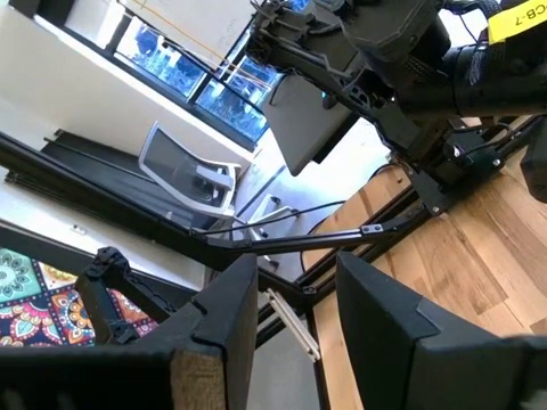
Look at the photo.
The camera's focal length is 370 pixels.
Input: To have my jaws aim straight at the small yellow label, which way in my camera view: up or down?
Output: up
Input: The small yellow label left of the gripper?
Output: no
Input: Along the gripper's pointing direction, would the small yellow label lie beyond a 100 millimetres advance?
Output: yes
